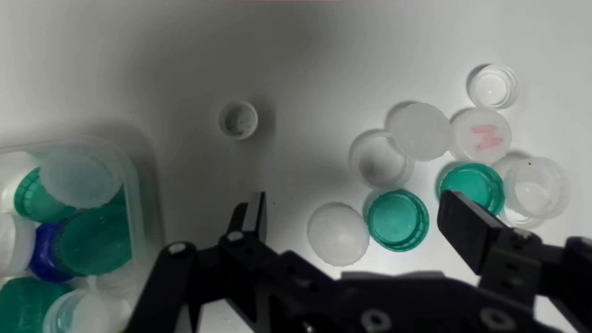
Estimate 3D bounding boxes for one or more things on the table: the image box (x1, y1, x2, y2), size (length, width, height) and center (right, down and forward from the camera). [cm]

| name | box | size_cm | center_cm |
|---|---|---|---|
| clear plastic container | [504, 157, 571, 223] | [4.8, 4.1, 1.8] | [16.0, 1.5, 21.5] |

